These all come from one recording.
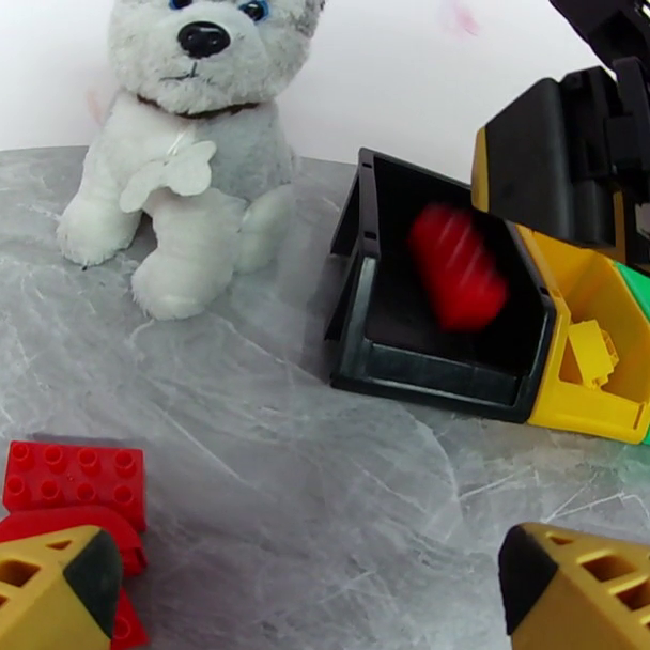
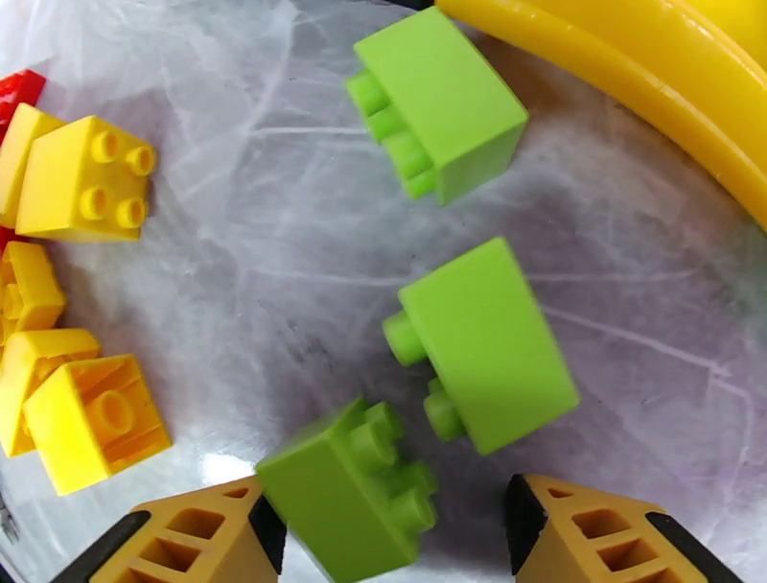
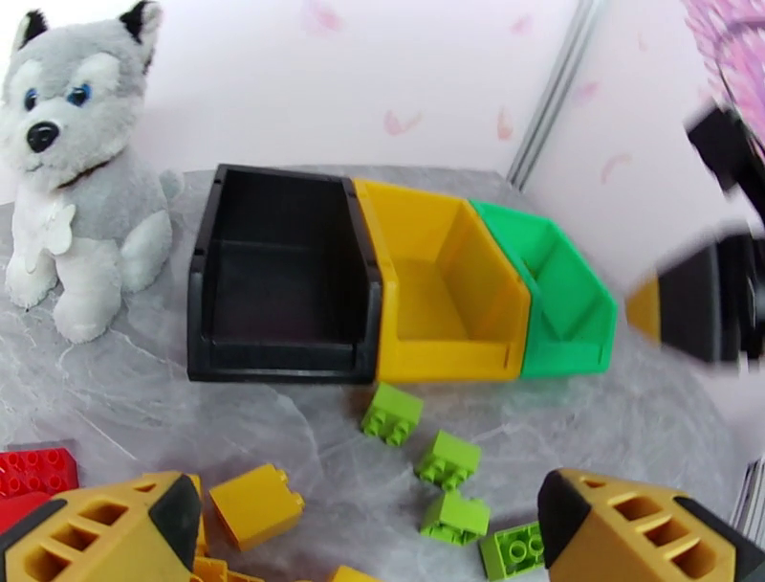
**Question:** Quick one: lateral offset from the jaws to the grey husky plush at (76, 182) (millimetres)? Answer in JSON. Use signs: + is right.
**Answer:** {"right_mm": -186}

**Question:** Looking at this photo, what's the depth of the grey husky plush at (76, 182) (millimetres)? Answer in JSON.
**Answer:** {"estimate_mm": 189}

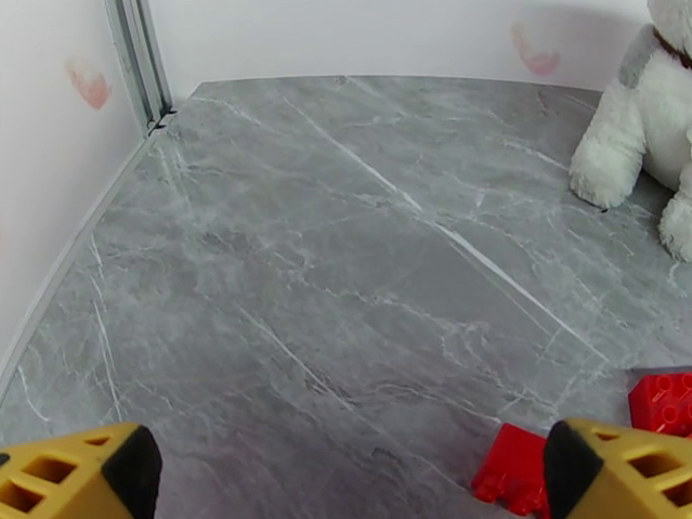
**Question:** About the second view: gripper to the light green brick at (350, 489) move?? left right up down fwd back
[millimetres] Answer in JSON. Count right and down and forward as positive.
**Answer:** {"right_mm": -10, "down_mm": -24, "forward_mm": -15}

